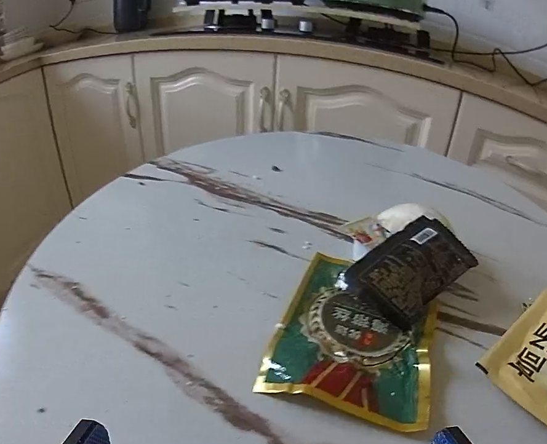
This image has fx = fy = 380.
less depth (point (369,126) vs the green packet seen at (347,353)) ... the green packet seen at (347,353)
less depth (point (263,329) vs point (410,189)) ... point (263,329)
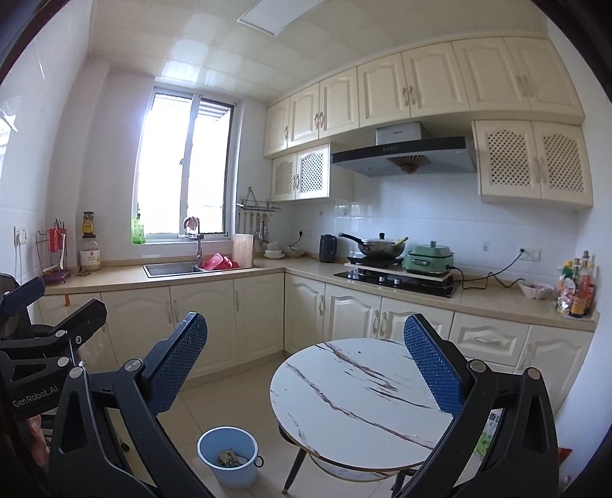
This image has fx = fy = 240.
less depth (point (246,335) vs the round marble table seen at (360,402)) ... the round marble table seen at (360,402)
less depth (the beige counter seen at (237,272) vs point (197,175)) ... the beige counter seen at (237,272)
